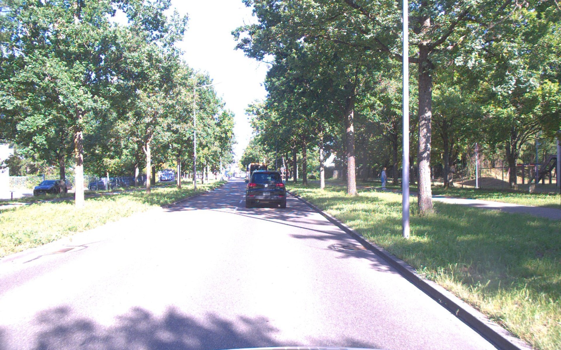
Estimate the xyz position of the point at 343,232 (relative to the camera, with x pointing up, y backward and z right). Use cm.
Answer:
(-154, -1261, 156)

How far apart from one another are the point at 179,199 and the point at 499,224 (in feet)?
63.4

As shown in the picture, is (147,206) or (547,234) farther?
(147,206)

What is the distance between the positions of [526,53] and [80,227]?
1361 cm

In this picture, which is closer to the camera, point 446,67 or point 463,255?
point 463,255

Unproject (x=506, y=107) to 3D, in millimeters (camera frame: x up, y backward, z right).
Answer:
(3408, -26072, 12213)

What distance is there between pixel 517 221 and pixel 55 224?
12.6 metres

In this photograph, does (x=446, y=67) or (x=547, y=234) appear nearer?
(x=547, y=234)

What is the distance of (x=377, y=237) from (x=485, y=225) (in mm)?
3371

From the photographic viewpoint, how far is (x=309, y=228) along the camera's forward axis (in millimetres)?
13358

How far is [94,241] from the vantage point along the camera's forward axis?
456 inches

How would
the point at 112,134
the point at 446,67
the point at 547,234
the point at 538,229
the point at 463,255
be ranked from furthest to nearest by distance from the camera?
1. the point at 112,134
2. the point at 446,67
3. the point at 538,229
4. the point at 547,234
5. the point at 463,255

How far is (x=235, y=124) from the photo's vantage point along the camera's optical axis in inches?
2165

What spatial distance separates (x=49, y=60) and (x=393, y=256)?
621 inches

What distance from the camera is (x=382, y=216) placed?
1464 cm

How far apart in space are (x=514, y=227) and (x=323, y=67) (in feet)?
31.7

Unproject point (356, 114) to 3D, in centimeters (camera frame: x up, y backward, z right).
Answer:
(316, -2718, 410)

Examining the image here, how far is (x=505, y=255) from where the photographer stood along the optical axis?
25.5 feet

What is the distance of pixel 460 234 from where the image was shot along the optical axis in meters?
10.1

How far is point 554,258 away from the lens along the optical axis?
7.56m

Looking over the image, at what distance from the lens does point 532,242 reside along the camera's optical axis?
9.17 meters

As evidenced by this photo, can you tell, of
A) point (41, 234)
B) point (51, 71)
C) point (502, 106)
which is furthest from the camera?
point (502, 106)

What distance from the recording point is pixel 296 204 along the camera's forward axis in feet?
78.1
